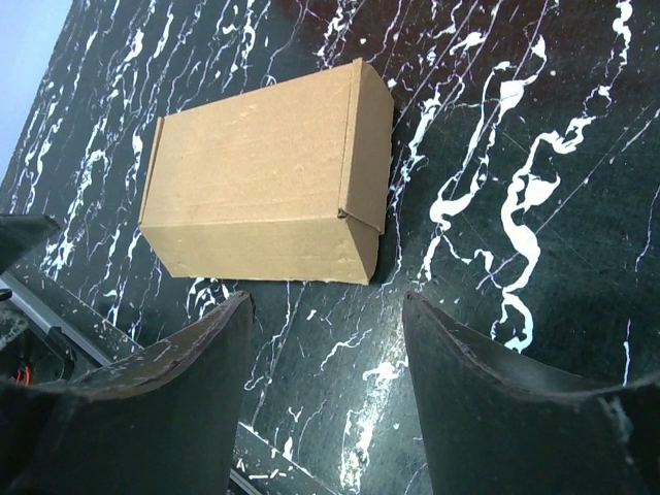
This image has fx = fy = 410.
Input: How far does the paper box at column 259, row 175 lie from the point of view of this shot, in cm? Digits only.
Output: 24.8
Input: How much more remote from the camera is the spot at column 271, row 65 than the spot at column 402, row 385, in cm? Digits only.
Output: 11.4
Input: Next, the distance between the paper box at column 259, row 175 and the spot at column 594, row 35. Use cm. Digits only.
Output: 20.0
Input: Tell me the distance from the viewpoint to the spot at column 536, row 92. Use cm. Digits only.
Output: 22.3
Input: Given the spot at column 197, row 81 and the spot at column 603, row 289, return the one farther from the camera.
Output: spot at column 197, row 81
